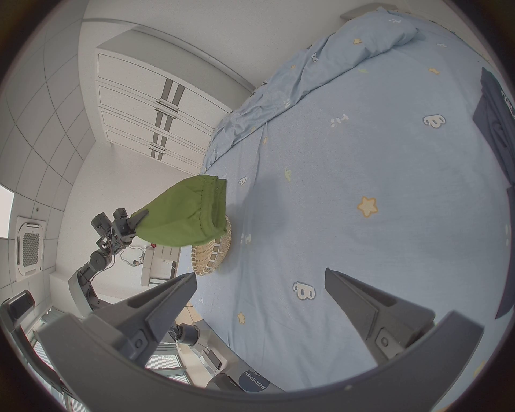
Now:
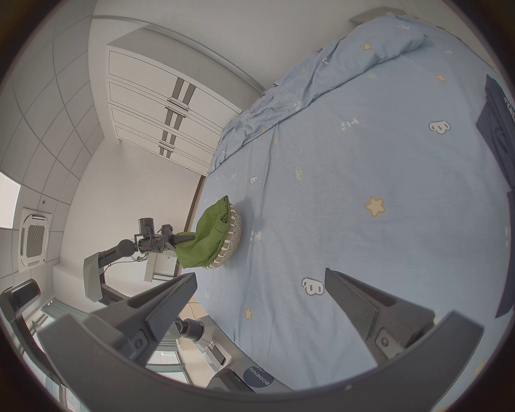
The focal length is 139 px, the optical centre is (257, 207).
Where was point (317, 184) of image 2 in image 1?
[307, 184]
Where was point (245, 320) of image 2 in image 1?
[239, 324]
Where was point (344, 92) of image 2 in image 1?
[334, 88]
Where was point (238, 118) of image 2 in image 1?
[228, 118]
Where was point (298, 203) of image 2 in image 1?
[287, 204]
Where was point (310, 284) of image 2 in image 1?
[301, 288]
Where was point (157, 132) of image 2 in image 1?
[148, 134]
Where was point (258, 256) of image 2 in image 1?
[249, 260]
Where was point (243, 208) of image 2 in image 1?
[233, 210]
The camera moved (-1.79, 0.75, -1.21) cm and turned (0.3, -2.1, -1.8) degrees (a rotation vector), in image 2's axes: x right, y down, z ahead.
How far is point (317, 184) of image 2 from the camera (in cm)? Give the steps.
Match in image 1: (307, 184)
Lens distortion: small
With the camera's turn undone = (307, 184) rotated by (-0.3, 2.1, 1.8) degrees = (313, 186)
Parallax in x = 313 − 317 = -4 px, too small to triangulate
Depth ≈ 33.0 cm
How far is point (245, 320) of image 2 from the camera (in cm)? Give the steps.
Match in image 1: (239, 324)
Lens distortion: too large to triangulate
Depth ≈ 34.6 cm
